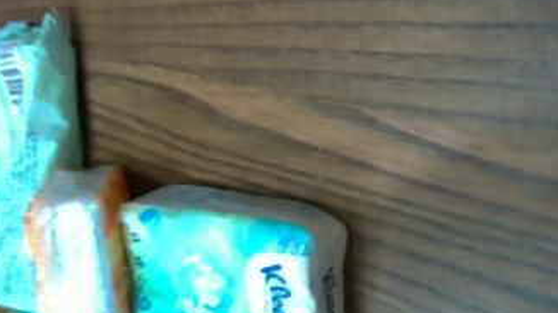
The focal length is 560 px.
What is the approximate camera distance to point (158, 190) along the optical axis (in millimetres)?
192

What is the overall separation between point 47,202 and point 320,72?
0.093m

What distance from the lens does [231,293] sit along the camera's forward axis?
0.164 m

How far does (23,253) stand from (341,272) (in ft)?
0.409

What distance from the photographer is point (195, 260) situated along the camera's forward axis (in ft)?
0.559

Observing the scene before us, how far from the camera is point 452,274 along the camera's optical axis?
0.495 feet

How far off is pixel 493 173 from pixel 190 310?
0.332 ft

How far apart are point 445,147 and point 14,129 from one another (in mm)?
163

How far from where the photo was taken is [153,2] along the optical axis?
0.194 m

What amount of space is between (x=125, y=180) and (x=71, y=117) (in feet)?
0.103

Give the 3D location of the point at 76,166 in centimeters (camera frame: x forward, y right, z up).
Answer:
(22.4, -7.9, -0.4)

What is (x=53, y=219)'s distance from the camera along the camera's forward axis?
6.78 inches

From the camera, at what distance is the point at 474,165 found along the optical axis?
142 mm

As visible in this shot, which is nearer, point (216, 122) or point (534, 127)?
point (534, 127)

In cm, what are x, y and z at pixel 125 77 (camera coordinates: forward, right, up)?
(20.9, -5.6, 2.9)

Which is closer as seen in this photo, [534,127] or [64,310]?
[534,127]

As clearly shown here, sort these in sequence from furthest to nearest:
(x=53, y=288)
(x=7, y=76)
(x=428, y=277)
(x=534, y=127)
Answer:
(x=7, y=76) → (x=53, y=288) → (x=428, y=277) → (x=534, y=127)

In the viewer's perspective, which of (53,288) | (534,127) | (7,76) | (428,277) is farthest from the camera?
(7,76)

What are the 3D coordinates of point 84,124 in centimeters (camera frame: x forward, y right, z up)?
(22.7, -7.7, 1.3)

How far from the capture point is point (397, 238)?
0.159 meters

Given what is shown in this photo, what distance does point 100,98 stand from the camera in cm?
21.9

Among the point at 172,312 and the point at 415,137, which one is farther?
the point at 172,312
